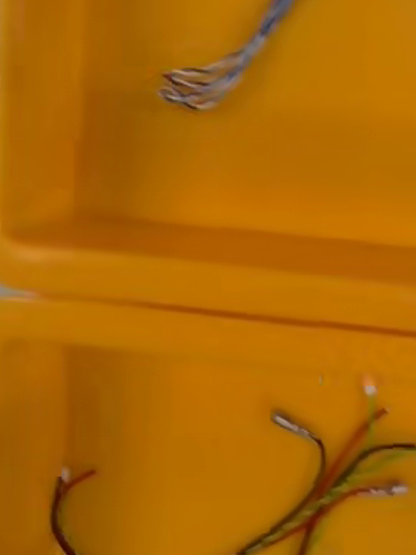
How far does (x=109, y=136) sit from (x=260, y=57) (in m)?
0.068

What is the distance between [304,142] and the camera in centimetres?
24.3

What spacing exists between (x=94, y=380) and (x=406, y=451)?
0.141m

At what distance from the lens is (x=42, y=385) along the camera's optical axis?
25.4cm

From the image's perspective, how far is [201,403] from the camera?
0.268 m

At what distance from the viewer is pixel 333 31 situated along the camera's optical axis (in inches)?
9.23

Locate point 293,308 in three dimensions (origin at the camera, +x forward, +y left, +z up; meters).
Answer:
(0.193, -0.027, -0.010)

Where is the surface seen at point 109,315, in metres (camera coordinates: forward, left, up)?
(0.198, 0.032, -0.012)

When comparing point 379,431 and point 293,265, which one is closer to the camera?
point 293,265

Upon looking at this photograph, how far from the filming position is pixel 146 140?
0.250 metres

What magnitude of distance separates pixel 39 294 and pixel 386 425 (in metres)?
0.158

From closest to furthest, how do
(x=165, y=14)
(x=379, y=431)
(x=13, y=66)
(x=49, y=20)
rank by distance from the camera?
(x=13, y=66)
(x=49, y=20)
(x=165, y=14)
(x=379, y=431)

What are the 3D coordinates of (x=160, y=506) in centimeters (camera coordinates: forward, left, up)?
(27.8, 2.2, -10.5)

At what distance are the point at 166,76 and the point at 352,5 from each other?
0.077 metres

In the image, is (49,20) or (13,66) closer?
(13,66)

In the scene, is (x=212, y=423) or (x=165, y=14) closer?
(x=165, y=14)

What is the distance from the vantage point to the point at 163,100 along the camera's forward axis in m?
0.246

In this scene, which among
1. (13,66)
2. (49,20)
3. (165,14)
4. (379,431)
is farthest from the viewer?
(379,431)

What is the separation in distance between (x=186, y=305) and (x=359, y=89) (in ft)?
0.375

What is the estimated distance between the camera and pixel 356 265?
21.3 centimetres

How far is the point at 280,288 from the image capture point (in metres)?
0.192

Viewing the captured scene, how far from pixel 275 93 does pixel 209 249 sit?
2.92 inches

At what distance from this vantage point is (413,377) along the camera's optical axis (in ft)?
0.630
